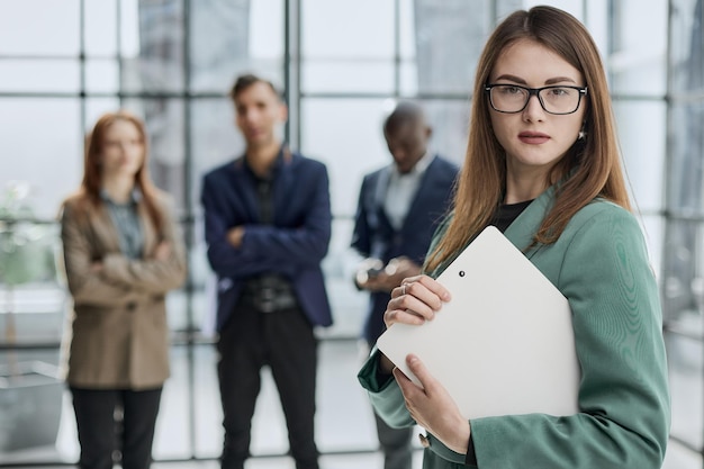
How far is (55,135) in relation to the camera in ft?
13.9

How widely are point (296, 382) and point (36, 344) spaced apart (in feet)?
5.23

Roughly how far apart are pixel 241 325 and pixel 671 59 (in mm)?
2625

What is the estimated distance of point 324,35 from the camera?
4.31 m

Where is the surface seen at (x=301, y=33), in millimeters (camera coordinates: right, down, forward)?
(-253, -1016, 4293)

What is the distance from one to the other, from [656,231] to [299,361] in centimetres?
220

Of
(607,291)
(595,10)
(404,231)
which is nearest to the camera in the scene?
(607,291)

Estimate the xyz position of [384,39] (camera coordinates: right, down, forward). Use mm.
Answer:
(163, -990, 4328)

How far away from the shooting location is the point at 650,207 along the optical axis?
4516mm

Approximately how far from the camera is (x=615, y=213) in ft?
3.76

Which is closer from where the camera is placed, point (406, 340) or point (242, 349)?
point (406, 340)

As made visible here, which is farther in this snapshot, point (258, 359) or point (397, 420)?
point (258, 359)

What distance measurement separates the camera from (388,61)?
434cm

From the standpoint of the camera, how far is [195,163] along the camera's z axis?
4320mm

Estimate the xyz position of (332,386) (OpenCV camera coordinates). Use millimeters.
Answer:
(-102, 784, 4395)

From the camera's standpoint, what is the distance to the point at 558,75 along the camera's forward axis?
3.98ft

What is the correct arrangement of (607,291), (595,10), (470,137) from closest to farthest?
(607,291), (470,137), (595,10)

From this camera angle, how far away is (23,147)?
4.24 meters

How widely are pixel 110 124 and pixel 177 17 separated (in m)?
1.02

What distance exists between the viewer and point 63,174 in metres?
4.25

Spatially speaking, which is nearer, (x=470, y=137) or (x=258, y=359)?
(x=470, y=137)

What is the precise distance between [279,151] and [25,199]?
1511 mm

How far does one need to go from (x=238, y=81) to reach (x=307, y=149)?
3.11 ft
